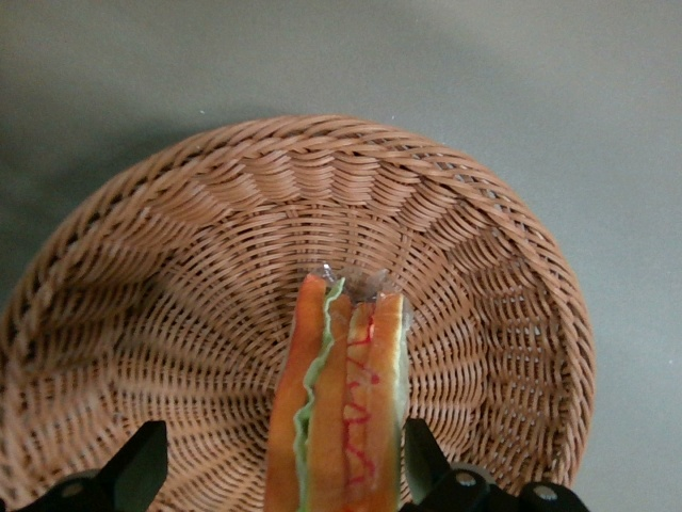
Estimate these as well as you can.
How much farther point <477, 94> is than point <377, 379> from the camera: 67 mm.
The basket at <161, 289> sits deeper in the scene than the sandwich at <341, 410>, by 52 mm.
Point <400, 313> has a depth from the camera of 191 mm.
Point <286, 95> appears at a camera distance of 220 mm.
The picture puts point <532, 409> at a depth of 236 mm.
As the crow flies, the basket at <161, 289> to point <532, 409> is 216 mm.
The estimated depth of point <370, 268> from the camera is 229 mm.
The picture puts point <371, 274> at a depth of 230 mm.
